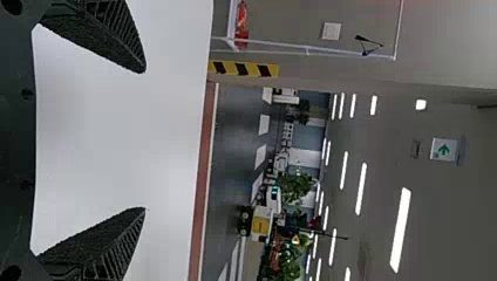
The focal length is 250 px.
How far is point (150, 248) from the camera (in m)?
0.40
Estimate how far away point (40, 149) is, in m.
0.21
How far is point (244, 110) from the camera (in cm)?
486.2
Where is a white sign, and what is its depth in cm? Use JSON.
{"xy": [444, 148], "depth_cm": 260.5}
